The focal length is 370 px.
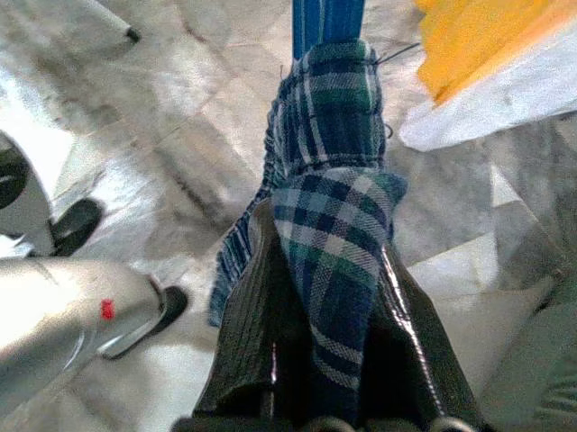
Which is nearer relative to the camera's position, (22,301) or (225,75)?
(22,301)

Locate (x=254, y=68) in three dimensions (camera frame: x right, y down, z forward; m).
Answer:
(-0.092, -0.376, 0.959)

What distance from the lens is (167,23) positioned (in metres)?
0.940

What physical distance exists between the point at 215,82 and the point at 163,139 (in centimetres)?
20.5

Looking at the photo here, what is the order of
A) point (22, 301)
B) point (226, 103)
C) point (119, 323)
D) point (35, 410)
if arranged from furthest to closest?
1. point (226, 103)
2. point (35, 410)
3. point (119, 323)
4. point (22, 301)

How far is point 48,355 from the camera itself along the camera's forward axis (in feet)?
0.802

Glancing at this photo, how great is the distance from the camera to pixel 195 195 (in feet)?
2.698

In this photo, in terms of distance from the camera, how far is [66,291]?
0.268 m

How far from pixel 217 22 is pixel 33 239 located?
0.694 metres

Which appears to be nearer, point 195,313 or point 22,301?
point 22,301

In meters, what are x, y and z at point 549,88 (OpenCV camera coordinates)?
(0.443, -0.212, 0.628)

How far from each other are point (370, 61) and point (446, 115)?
2.799ft

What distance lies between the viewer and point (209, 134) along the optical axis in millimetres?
875

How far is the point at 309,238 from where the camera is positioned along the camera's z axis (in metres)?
0.064

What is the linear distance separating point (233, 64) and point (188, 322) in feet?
2.117

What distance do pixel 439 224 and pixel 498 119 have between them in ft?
0.995

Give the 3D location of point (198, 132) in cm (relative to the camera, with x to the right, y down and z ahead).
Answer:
(-21.6, -18.9, 87.0)

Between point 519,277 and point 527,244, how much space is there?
0.100m

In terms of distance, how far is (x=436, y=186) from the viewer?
98.0 centimetres

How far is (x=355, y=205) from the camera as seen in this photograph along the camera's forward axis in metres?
0.064

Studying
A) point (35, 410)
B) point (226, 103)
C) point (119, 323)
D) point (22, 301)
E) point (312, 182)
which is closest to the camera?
point (312, 182)

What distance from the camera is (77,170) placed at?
783 mm
